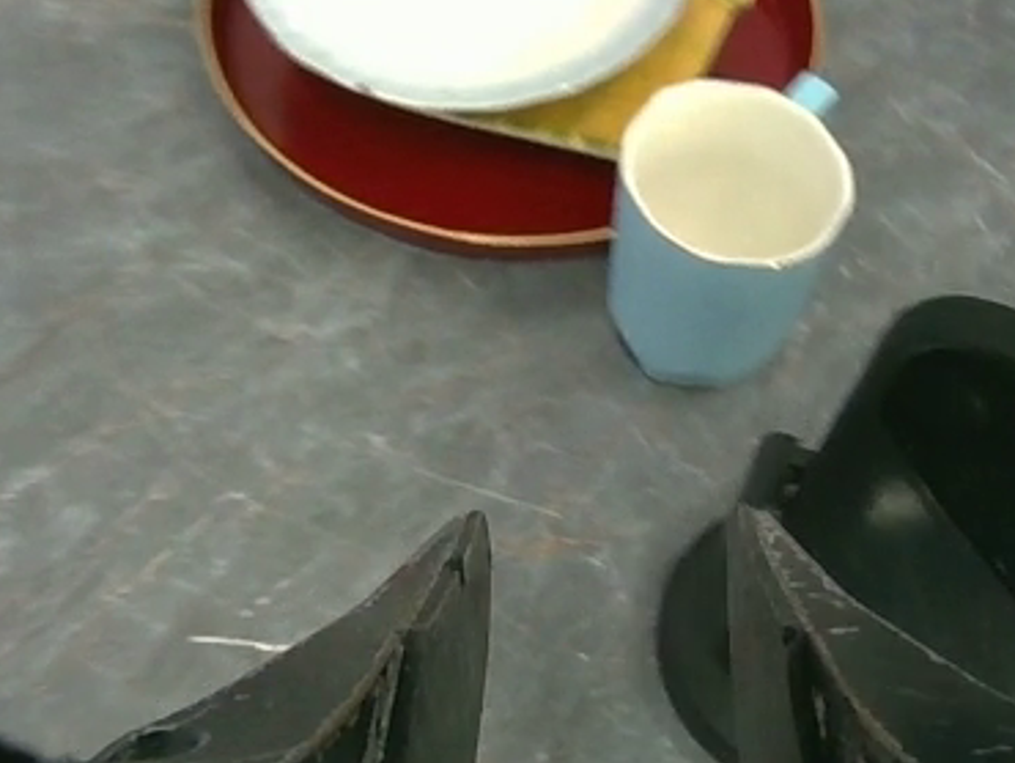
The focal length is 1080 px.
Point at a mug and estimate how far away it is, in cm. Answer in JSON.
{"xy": [736, 182], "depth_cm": 38.3}
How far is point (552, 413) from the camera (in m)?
0.451
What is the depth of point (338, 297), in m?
0.467
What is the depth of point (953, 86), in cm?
56.5
